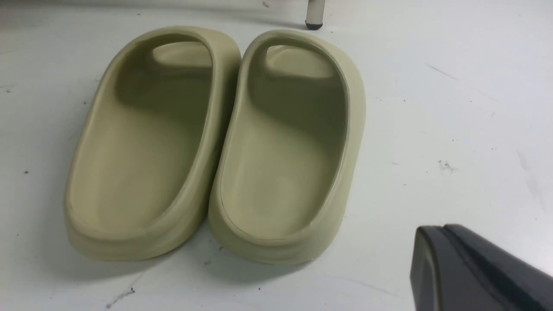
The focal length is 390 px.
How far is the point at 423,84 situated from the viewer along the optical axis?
1.380 ft

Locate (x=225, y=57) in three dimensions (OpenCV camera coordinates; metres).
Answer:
(-0.039, -0.079, 0.304)

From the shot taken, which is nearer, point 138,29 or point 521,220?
point 521,220

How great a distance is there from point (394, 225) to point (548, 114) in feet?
0.76

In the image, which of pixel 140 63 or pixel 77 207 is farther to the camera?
pixel 140 63

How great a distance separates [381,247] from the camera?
26.7 cm

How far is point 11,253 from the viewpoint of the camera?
0.831 ft

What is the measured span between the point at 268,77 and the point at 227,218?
130 millimetres

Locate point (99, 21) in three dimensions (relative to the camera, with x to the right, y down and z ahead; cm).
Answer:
(-22.8, -17.7, 50.7)

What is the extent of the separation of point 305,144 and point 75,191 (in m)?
0.16

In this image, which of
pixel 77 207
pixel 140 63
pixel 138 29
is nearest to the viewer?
pixel 77 207

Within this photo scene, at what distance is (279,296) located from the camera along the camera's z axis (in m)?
0.24

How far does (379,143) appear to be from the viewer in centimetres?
34.7

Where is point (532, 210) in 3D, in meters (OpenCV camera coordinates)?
(0.192, 0.039, 0.295)

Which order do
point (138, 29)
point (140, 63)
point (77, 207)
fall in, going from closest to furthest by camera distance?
point (77, 207)
point (140, 63)
point (138, 29)

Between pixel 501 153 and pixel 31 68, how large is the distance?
1.539 ft

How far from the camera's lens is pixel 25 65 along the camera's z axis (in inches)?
16.52

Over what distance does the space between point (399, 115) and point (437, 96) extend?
0.187ft

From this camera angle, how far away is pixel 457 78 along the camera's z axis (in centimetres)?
43.2

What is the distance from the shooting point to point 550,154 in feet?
1.13

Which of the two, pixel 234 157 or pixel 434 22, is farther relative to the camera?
pixel 434 22

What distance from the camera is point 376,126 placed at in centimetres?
36.4

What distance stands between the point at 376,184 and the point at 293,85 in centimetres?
10.3
